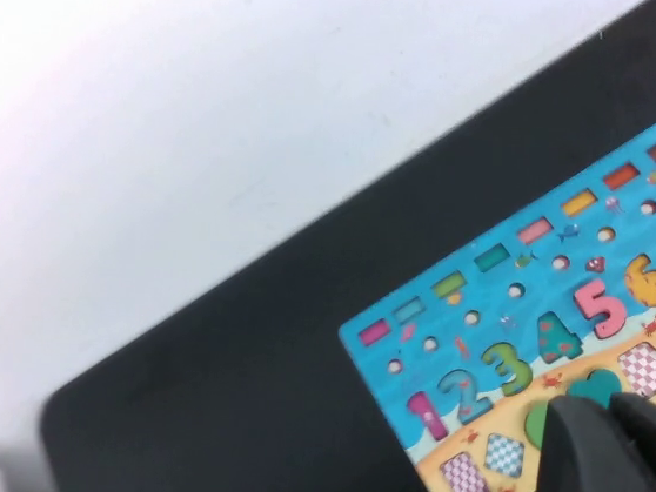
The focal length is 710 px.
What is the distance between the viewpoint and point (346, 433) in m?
0.553

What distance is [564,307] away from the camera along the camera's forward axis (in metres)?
0.525

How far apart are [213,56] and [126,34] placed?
5.7 centimetres

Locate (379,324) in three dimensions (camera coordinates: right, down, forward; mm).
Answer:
(41, 63, 568)

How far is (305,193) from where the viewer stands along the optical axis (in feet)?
1.932

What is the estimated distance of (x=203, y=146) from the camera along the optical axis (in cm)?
49.3

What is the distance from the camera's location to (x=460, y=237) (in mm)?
582

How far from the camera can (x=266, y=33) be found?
441 mm

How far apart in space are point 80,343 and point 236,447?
0.527ft

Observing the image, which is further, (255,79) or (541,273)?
(541,273)

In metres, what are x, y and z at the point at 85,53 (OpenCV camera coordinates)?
(-0.132, -0.105, 0.396)

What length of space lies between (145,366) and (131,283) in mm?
94

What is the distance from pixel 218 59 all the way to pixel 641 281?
328 mm

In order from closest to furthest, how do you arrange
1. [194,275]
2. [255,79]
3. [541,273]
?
[255,79]
[541,273]
[194,275]

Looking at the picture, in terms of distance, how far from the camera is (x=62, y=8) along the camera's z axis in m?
0.369

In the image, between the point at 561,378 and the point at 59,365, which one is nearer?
the point at 561,378

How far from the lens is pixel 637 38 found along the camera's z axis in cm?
59.9

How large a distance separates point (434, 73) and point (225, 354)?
287 mm

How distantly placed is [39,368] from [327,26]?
0.372 meters

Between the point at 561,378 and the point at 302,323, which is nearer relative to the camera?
the point at 561,378

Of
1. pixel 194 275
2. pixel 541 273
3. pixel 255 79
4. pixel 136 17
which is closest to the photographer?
pixel 136 17

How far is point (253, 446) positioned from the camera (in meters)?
0.572

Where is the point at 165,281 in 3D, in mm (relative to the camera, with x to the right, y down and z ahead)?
(-135, 29, 595)
